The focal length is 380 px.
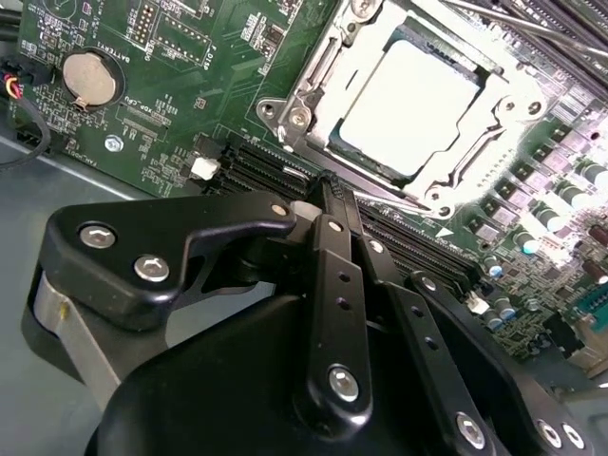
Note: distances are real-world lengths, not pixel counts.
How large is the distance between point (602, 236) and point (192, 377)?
0.200m

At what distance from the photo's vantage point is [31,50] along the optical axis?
0.482ft

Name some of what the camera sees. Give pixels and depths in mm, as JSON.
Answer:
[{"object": "green motherboard", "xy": [172, 85], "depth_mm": 153}, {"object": "cpu", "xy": [409, 106], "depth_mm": 147}]

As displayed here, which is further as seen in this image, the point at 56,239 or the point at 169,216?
the point at 169,216

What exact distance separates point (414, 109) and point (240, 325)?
0.112 m

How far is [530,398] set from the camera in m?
0.087

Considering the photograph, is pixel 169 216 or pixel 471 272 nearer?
pixel 169 216

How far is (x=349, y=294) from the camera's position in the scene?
90mm

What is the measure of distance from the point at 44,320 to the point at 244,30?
118mm

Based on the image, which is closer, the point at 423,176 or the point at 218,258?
the point at 218,258

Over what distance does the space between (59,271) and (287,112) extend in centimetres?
10.6

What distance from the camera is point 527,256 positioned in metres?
0.194

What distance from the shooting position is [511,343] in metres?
0.227

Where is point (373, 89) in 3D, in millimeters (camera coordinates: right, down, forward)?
(27, -52, 144)

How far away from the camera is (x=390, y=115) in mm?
149

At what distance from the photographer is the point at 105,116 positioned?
16.0 centimetres

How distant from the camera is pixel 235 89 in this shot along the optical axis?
15.3 cm

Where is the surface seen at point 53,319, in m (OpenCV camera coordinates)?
(-0.051, 0.019, 0.076)
